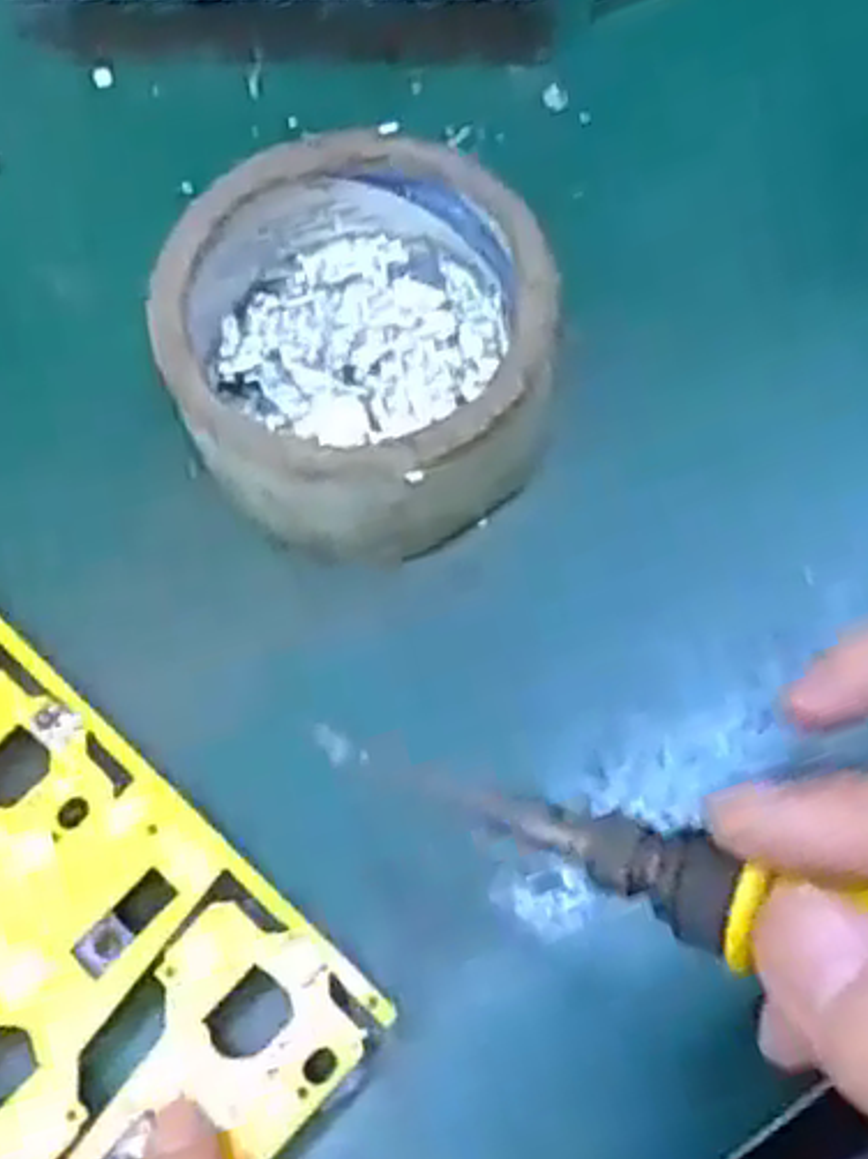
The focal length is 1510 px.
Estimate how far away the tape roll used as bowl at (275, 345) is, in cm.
33.6
